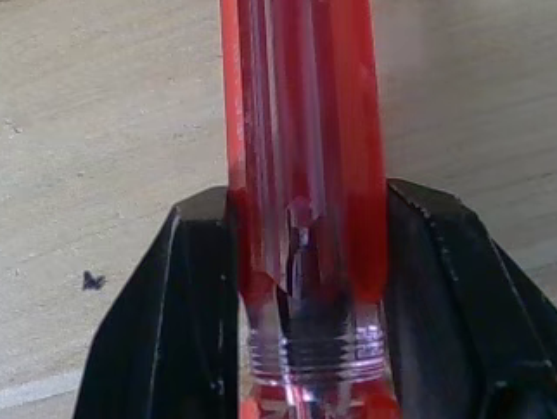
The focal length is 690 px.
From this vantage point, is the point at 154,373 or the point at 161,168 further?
the point at 161,168

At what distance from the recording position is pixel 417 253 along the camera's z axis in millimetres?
86

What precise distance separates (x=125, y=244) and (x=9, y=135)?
3.2 cm

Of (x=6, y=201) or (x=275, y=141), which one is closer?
(x=275, y=141)

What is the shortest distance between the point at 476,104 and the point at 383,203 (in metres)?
0.033

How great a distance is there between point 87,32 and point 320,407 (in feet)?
0.266

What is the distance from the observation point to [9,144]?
0.129 metres

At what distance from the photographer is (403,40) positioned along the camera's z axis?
0.119m

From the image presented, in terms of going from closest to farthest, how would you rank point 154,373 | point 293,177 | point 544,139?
point 154,373 < point 293,177 < point 544,139

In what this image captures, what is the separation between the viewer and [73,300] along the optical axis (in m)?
0.124

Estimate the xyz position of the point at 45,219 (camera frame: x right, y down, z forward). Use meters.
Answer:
(-0.043, 0.002, 0.127)

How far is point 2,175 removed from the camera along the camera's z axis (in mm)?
129

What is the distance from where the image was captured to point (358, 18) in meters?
0.097

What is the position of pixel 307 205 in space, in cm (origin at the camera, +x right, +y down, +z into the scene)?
(0.4, -0.1, 9.3)

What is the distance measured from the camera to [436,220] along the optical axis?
0.084 m

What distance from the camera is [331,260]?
3.65 inches

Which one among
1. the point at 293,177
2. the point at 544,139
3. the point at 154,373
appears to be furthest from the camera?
the point at 544,139

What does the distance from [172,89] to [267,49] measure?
0.113ft

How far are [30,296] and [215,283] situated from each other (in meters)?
0.062

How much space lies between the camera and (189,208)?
0.299 feet

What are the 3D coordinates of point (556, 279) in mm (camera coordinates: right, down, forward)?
(45, 11, 113)

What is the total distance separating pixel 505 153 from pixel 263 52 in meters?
0.047

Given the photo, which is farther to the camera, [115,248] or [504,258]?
[115,248]
